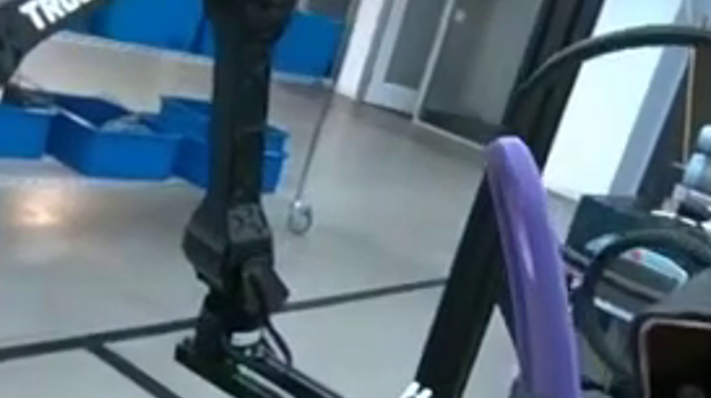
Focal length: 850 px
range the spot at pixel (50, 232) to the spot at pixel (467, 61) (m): 2.71
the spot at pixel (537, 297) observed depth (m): 0.09
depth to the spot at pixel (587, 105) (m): 4.78
